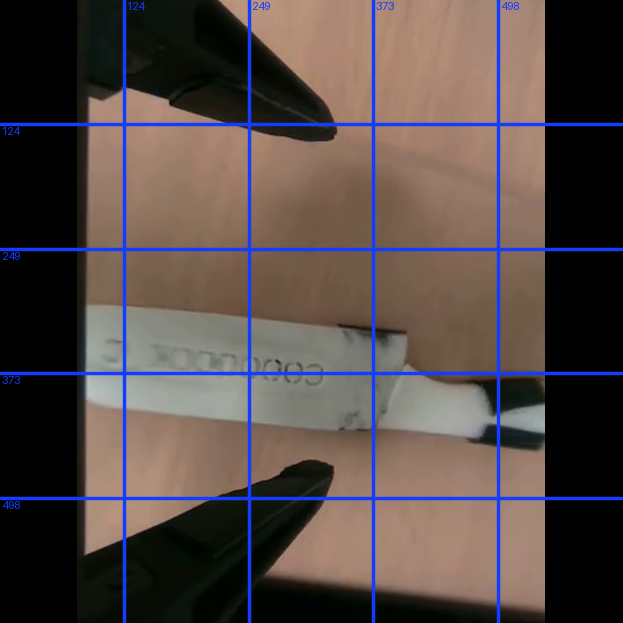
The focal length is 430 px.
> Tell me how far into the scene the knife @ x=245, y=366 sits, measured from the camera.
The picture puts the knife @ x=245, y=366 at a depth of 18.6 centimetres.
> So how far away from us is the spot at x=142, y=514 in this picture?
The depth of the spot at x=142, y=514 is 19.6 centimetres.
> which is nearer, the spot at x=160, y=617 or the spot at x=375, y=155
Of the spot at x=160, y=617 and the spot at x=375, y=155, the one in front from the camera's view is the spot at x=160, y=617.
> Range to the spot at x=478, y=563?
From the viewpoint of this photo, the spot at x=478, y=563 is 23.4 centimetres away.
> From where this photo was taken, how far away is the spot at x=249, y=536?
Measured from the camera, the spot at x=249, y=536 is 10.2 centimetres away.
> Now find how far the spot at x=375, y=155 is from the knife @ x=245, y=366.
Measured point to point, the knife @ x=245, y=366 and the spot at x=375, y=155 are 11.8 centimetres apart.
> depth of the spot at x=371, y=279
In camera coordinates, the spot at x=371, y=279 has a depth of 20.9 centimetres.
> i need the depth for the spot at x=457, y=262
The estimated depth of the spot at x=457, y=262 from the camera is 21.8 centimetres.
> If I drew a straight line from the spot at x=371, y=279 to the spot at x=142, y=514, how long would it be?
Measured in 3D, the distance from the spot at x=371, y=279 to the spot at x=142, y=514 is 14.9 centimetres.
